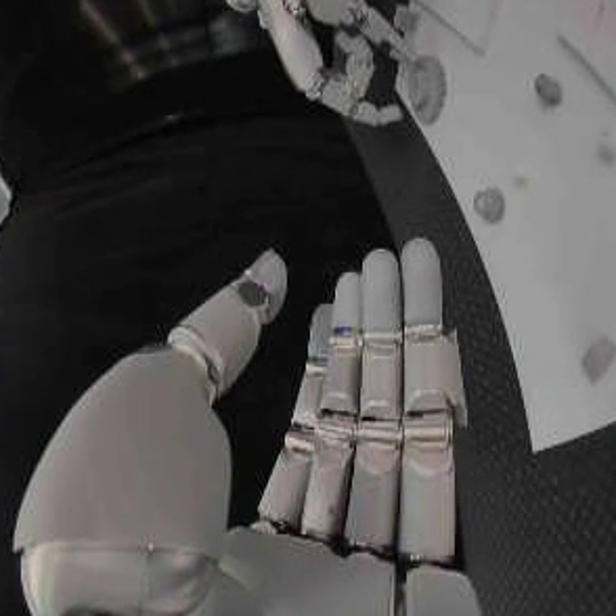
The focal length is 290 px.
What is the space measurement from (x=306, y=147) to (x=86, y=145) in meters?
1.189

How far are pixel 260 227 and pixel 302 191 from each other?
198 mm

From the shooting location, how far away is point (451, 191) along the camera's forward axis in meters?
0.290

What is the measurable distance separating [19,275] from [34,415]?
2.209ft

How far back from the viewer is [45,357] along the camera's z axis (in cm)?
67.9

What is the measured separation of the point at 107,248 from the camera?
2.947 ft

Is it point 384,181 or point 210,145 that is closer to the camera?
point 384,181

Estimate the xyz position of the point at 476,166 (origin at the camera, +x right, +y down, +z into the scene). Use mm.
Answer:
(160, -109, 242)

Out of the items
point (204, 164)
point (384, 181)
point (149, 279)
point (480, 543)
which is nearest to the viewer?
point (480, 543)

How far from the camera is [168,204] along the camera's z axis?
3.256 ft

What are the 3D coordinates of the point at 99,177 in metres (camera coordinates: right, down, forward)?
(-1.003, -0.583, 1.139)

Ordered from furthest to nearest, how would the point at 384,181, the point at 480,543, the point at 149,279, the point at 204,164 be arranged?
the point at 204,164 > the point at 149,279 > the point at 384,181 > the point at 480,543

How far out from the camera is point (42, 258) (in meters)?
0.896

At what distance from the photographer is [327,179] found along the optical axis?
1.031 meters

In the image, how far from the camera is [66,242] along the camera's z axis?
934 mm

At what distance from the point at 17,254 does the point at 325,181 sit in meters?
1.483

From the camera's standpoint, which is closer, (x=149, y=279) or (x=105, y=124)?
(x=149, y=279)

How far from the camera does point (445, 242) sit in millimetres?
317

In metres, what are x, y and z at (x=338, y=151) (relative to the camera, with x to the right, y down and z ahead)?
(0.136, -0.502, 1.113)

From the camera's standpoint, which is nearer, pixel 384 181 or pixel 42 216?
pixel 384 181

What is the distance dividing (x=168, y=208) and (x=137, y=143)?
59.8cm

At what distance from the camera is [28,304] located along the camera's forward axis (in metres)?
0.782

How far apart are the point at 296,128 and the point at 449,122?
1059mm
